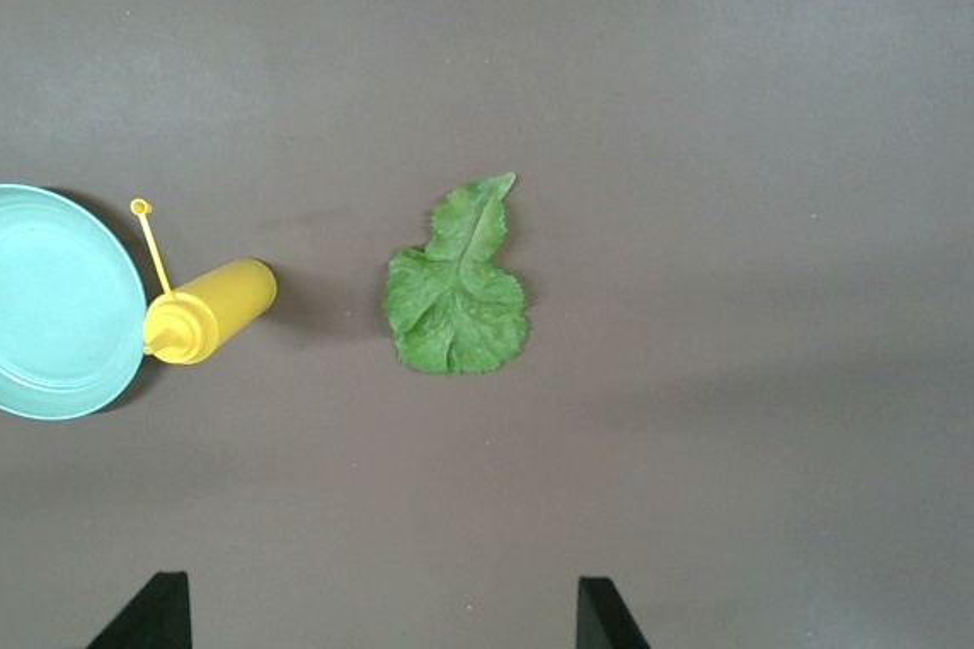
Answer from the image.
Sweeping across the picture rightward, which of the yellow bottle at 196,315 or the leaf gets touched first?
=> the yellow bottle
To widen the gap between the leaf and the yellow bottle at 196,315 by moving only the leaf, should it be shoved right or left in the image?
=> right
